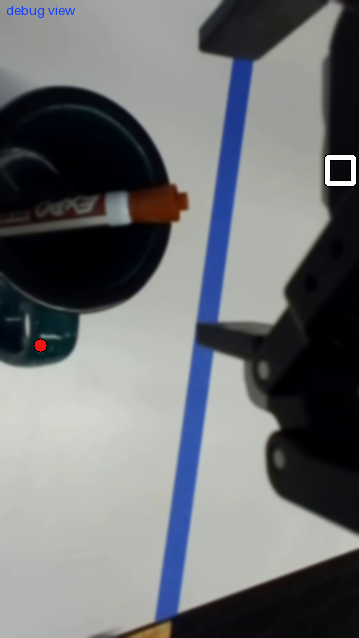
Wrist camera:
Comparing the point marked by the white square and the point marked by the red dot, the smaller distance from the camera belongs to the point marked by the white square.
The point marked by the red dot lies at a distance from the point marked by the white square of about 17.2 cm.
